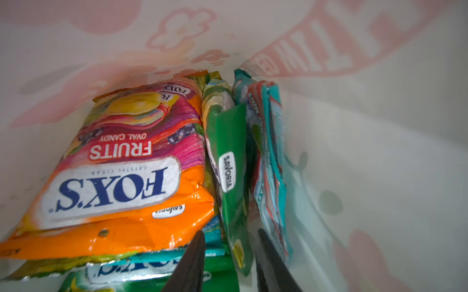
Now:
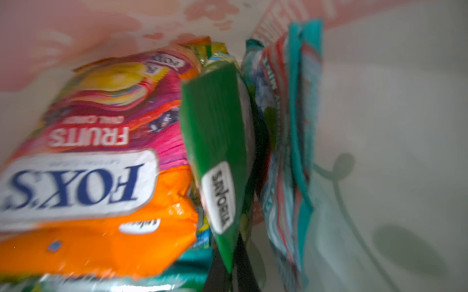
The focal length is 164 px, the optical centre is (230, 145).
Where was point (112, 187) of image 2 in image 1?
[143, 186]
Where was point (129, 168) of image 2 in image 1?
[154, 172]
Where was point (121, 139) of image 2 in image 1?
[146, 151]
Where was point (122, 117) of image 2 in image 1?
[145, 134]
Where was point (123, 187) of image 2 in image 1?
[152, 185]
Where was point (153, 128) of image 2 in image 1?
[172, 141]
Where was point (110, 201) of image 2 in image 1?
[143, 197]
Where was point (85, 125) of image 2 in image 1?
[116, 141]
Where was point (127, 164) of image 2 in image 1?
[153, 169]
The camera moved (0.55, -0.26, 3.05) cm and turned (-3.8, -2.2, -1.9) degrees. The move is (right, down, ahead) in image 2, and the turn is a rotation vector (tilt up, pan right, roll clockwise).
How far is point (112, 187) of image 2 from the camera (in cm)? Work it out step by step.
Match in image 1: (143, 186)
Lens distortion: small
Without the rotation = (143, 186) rotated by (3.8, 2.2, 1.9) degrees = (151, 171)
Disparity in x = 151 − 112 = 39 px
Pixels from centre = 151 − 230 = -79 px
Depth = (focal length × move right − pixels from centre × move ahead) / disparity = (164 × 0.55 − (-79) × 3.05) / 39 = (90.2 − (-240.95)) / 39 = 331.15 / 39 = 8.5 cm
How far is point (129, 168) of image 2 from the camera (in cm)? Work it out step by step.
Match in image 1: (154, 172)
Lens distortion: small
Without the rotation = (154, 172) rotated by (3.8, 2.2, 1.9) degrees = (161, 158)
Disparity in x = 161 − 129 = 32 px
Pixels from centre = 161 − 230 = -69 px
Depth = (focal length × move right − pixels from centre × move ahead) / disparity = (164 × 0.55 − (-69) × 3.05) / 32 = (90.2 − (-210.45)) / 32 = 300.65 / 32 = 9.4 cm
